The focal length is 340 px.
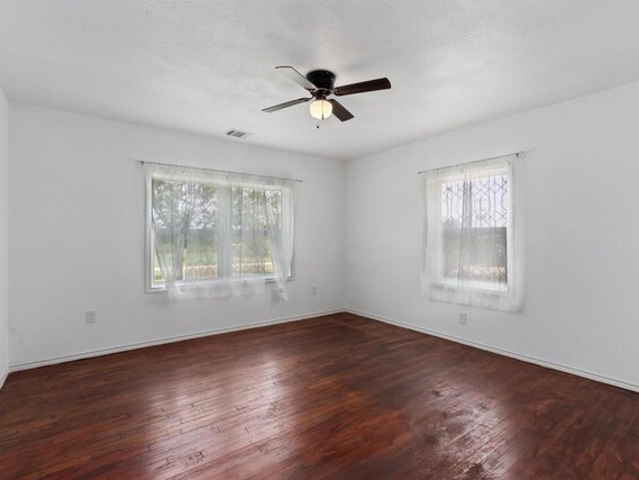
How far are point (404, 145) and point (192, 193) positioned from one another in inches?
118

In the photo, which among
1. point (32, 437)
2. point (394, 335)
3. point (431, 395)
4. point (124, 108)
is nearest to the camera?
point (32, 437)

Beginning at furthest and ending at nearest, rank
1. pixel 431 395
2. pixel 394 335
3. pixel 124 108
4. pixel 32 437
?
1. pixel 394 335
2. pixel 124 108
3. pixel 431 395
4. pixel 32 437

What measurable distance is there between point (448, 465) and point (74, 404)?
272 centimetres

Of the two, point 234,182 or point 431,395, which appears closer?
point 431,395

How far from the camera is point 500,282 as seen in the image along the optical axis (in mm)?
3772

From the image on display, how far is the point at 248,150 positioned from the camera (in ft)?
15.7

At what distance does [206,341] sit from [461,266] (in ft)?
10.8

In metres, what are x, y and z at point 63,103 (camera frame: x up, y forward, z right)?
(1.35, 3.32, -2.55)

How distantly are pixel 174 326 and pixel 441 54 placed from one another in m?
4.02

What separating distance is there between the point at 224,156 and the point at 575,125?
3.98 m

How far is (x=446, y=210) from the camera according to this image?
4.30 metres

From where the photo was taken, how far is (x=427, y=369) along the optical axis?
334 cm

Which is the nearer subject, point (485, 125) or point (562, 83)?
point (562, 83)

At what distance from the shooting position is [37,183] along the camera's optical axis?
11.1ft

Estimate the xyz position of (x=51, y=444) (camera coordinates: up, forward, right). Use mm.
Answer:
(-1274, 2079, -1674)

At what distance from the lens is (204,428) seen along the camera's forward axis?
226 centimetres

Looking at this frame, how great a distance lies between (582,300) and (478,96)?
2.15m

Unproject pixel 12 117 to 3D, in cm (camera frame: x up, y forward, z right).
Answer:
(120, 326, -300)

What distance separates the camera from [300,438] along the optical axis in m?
2.15

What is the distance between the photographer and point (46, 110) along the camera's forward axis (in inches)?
135

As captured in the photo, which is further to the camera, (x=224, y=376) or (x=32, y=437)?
(x=224, y=376)

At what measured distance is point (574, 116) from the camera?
10.6 feet
